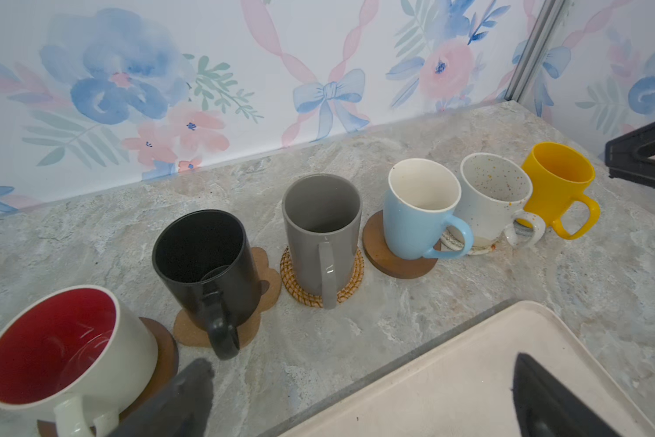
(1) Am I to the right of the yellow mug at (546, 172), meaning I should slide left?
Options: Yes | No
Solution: No
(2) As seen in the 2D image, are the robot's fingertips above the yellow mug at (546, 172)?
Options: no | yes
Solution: no
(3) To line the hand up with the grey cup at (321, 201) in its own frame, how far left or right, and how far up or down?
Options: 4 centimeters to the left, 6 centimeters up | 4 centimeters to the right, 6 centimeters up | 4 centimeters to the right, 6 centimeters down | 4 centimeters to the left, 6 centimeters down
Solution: 4 centimeters to the left, 6 centimeters down
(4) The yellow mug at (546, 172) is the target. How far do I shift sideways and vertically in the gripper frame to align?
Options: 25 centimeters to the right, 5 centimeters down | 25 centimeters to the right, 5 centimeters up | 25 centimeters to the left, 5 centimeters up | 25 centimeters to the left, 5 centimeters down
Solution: 25 centimeters to the right, 5 centimeters down
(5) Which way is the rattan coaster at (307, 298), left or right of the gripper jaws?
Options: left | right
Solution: left
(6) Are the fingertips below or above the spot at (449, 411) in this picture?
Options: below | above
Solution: above
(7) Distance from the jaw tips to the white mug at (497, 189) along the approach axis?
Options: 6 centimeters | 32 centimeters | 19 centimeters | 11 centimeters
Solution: 32 centimeters
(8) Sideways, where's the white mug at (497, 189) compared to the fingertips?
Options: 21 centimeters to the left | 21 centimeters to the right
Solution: 21 centimeters to the right
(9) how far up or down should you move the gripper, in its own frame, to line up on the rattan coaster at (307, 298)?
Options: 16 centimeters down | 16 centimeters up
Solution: 16 centimeters down
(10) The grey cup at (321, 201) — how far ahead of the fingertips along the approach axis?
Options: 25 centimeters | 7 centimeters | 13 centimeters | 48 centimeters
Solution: 25 centimeters
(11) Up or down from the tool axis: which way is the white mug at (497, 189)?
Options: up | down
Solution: down
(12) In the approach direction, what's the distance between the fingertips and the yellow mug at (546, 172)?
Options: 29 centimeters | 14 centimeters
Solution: 29 centimeters
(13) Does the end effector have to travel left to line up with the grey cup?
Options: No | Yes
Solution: Yes
